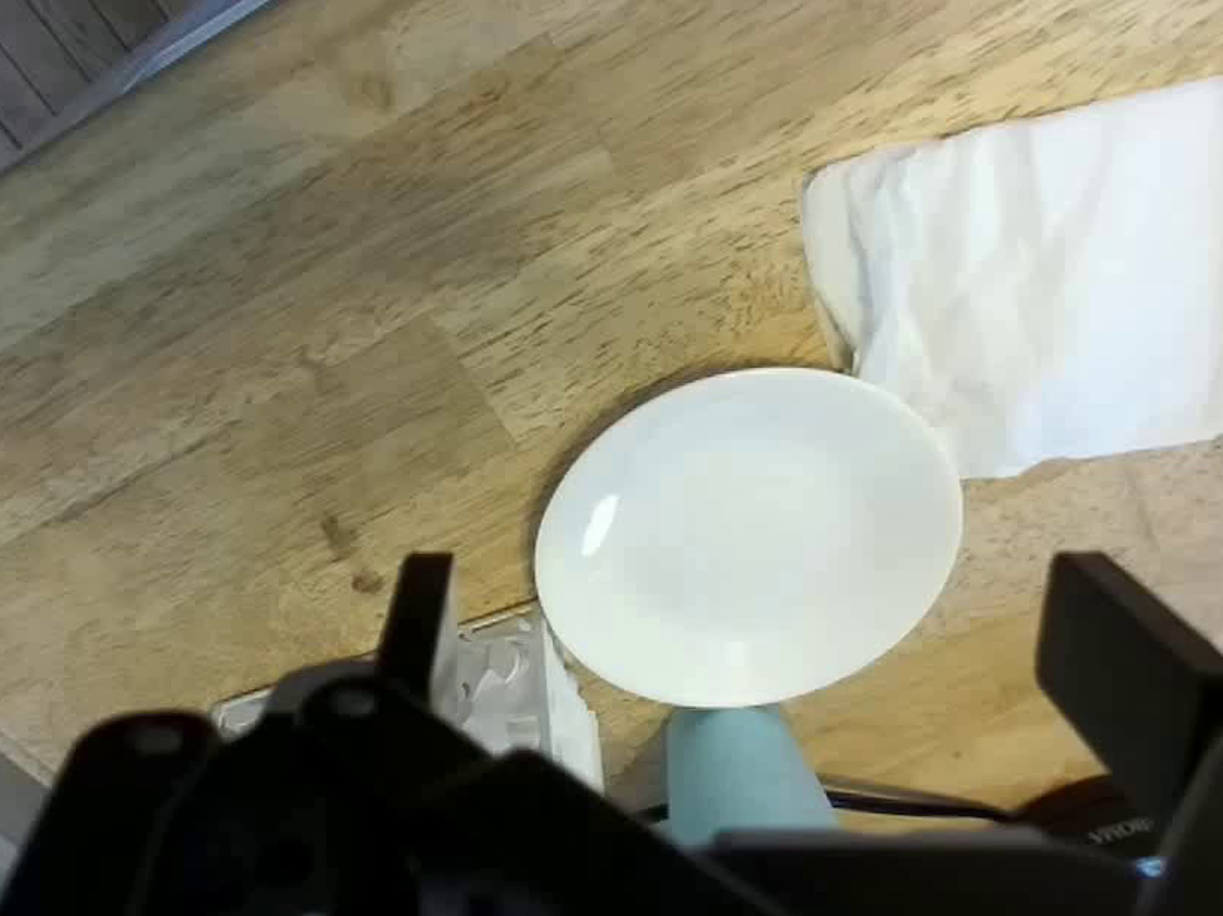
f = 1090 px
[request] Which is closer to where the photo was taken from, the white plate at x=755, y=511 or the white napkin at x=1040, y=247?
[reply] The white napkin.
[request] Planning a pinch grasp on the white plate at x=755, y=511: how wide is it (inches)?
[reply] That'd be about 6.7 in.
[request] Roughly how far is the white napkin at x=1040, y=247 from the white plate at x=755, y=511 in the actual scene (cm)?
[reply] ~14.1 cm
